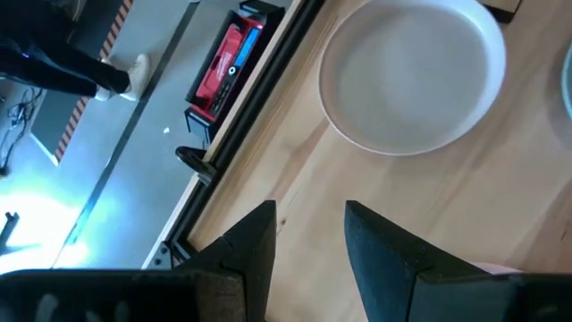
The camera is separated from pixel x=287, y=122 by 38.2 centimeters.
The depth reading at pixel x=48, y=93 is 231.8 centimeters.
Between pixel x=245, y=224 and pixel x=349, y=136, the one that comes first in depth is pixel x=245, y=224.
